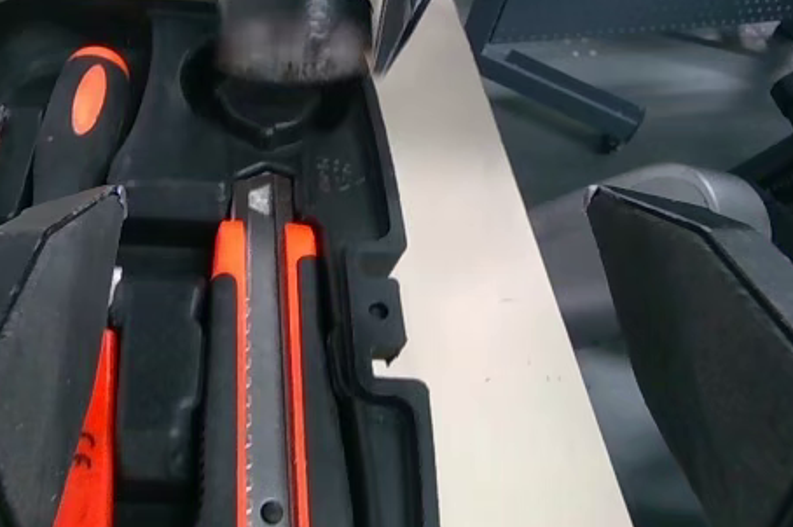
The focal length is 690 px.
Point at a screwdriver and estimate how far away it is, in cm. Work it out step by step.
Position in the image: (86, 110)
Edge pixels: (43, 116), (118, 141)
Apparent span = √((118 − 43)² + (141 − 116)²) = 79 px
True span ≈ 2.4 cm
Depth = focal length × true span / apparent span = 690 × 2.4 / 79 = 21.0 cm
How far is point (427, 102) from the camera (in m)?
0.253
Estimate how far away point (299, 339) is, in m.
0.175
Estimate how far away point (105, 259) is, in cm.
9.6
